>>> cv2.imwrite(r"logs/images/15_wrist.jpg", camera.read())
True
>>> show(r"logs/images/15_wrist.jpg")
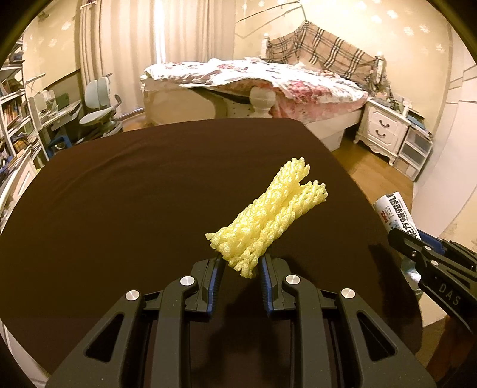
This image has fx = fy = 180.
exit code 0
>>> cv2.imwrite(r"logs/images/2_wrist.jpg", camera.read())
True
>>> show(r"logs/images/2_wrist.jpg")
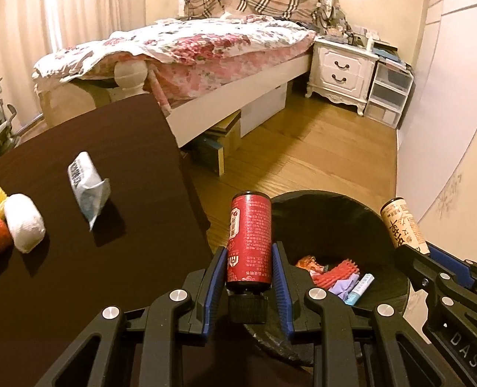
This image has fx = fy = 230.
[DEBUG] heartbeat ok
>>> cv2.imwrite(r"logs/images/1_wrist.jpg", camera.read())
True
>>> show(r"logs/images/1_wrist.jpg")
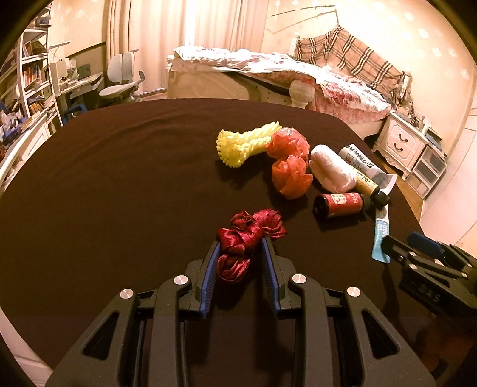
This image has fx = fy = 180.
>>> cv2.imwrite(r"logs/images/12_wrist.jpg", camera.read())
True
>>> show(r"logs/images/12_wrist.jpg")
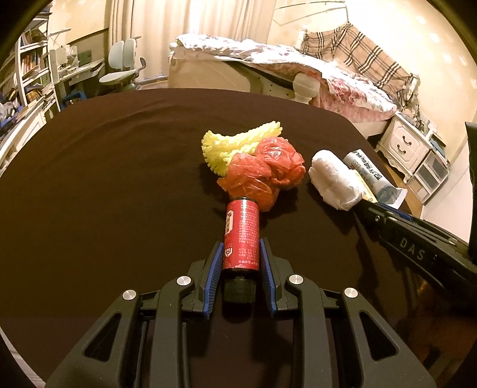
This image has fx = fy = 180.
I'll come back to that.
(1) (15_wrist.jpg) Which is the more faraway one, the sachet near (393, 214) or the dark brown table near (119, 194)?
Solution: The dark brown table is more distant.
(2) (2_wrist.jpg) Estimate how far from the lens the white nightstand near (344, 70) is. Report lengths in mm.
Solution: Approximately 1447mm.
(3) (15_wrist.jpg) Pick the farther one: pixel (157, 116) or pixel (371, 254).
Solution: It's pixel (157, 116).
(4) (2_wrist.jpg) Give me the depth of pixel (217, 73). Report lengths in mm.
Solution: Roughly 793mm.
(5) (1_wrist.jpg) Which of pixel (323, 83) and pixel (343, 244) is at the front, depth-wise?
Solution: Pixel (343, 244) is nearer the lens.
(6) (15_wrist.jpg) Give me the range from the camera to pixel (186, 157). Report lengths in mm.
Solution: Close to 283mm.
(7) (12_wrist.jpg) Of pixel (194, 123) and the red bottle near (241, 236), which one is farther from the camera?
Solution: The more distant is pixel (194, 123).
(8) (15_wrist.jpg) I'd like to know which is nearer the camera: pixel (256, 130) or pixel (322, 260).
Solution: I'd say pixel (322, 260).
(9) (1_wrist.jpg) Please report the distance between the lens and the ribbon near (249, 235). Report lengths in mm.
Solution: I'd say 116mm.
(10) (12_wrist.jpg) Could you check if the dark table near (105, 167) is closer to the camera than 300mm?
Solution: Yes.
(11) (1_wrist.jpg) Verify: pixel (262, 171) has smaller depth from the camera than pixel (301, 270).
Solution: No.
